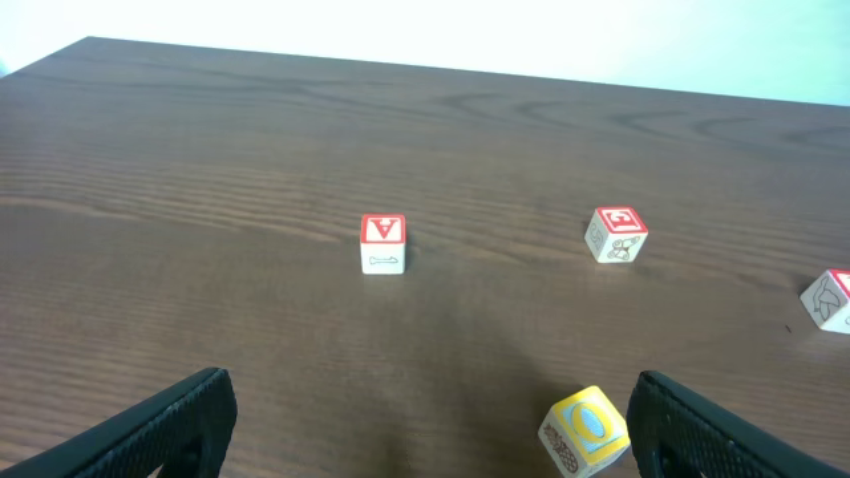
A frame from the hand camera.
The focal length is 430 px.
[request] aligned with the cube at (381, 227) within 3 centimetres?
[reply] No
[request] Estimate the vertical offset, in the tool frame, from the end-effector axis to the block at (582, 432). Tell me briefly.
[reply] 9.8 centimetres down in the tool frame.
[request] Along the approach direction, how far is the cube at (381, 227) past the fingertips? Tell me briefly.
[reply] Estimated 20.1 centimetres.
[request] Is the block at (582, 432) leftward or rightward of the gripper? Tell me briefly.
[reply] From what I can see, right.
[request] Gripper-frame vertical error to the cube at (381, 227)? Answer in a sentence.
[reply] Go 5.1 centimetres down.
